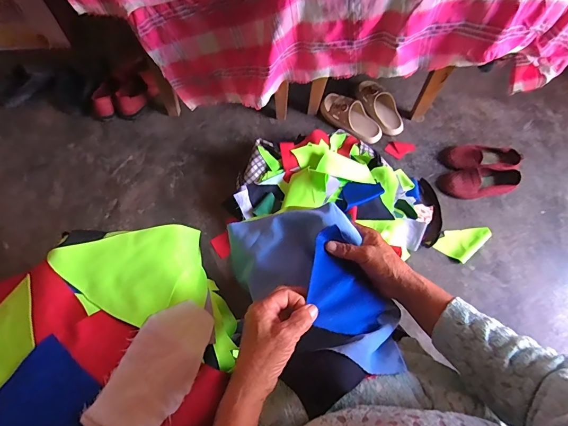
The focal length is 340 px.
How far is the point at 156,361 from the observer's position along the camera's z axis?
410 millimetres

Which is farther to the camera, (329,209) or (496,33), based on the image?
(496,33)

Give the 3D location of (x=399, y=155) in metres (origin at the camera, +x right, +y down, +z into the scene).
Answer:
(0.364, -0.182, 1.078)

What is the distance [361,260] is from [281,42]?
0.536m

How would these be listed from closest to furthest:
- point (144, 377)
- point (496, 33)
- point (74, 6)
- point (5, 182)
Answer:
1. point (144, 377)
2. point (496, 33)
3. point (74, 6)
4. point (5, 182)

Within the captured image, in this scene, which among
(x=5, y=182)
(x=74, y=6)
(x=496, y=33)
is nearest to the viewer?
(x=496, y=33)

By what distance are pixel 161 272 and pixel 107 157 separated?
711mm

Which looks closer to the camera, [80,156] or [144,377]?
[144,377]

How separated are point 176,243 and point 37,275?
0.177m

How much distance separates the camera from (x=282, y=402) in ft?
1.279

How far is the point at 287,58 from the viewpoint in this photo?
31.70 inches

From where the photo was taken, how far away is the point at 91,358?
0.411 m

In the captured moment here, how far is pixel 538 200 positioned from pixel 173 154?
1102 mm

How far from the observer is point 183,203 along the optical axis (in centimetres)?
97.0

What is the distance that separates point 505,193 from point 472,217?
0.126 meters

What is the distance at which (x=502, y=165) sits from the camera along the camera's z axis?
101.1 cm

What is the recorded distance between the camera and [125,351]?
417mm

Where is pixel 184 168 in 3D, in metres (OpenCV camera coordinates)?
(-0.296, -0.134, 1.018)

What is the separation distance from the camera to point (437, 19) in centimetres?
68.3

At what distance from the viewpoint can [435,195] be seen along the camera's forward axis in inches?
39.23

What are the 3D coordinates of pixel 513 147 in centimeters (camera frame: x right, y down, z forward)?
(72.6, -20.7, 108.1)

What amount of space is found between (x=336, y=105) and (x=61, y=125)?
33.69 inches
